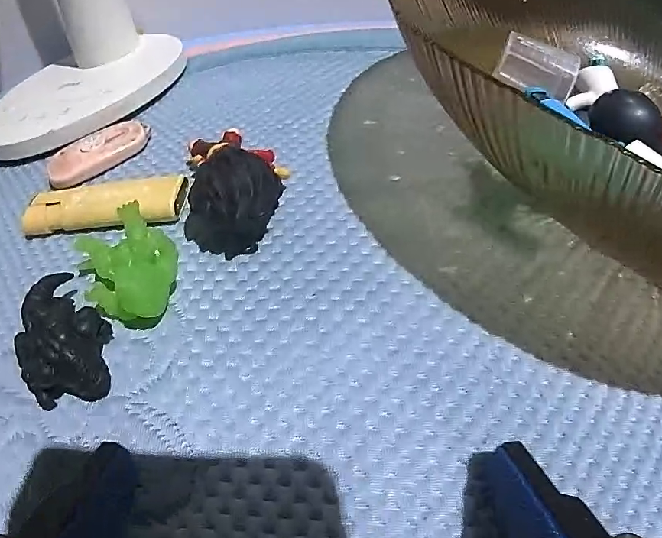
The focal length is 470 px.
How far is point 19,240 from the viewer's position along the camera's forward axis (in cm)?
19.0

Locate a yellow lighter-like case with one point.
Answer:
(108, 214)

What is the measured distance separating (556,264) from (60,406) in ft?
0.592

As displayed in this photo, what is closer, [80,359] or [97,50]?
[80,359]

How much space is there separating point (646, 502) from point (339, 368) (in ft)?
0.334

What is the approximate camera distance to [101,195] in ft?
0.607

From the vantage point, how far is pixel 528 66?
19.8 centimetres

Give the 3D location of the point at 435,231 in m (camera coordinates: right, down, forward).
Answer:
(0.039, -0.014, 0.173)

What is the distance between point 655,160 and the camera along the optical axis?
0.527 ft

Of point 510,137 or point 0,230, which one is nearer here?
point 510,137

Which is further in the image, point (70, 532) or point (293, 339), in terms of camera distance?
point (293, 339)

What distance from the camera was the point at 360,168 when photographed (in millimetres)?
201

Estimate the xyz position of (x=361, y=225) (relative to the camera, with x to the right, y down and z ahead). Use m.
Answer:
(0.012, -0.016, 0.177)

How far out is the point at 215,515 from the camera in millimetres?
109

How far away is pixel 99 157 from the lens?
21.2 cm

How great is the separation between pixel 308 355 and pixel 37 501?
0.320 feet

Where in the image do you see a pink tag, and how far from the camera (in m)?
[96,159], 0.211 m

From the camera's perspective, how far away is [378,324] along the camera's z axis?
0.147 metres

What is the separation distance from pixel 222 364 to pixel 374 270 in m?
0.060
